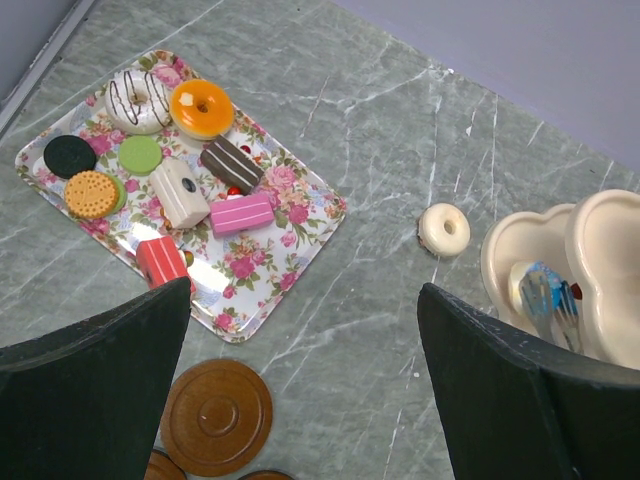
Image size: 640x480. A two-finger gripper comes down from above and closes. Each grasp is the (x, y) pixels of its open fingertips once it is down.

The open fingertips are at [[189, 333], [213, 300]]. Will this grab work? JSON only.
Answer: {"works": true}

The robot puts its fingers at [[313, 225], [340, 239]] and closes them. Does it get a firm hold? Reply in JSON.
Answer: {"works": true}

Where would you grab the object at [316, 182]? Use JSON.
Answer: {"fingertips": [[302, 245], [330, 254]]}

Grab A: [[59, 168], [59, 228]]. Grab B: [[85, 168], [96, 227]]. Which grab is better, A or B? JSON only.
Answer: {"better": "B", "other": "slips"}

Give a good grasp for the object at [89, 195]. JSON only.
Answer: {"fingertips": [[59, 217], [126, 177]]}

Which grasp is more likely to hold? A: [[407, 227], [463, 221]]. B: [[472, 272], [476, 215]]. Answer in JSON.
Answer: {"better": "A", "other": "misses"}

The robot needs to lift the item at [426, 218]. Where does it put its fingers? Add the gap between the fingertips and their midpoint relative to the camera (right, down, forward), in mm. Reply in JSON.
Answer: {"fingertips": [[424, 201], [452, 264]], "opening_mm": 90, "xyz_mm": [157, -13, 512]}

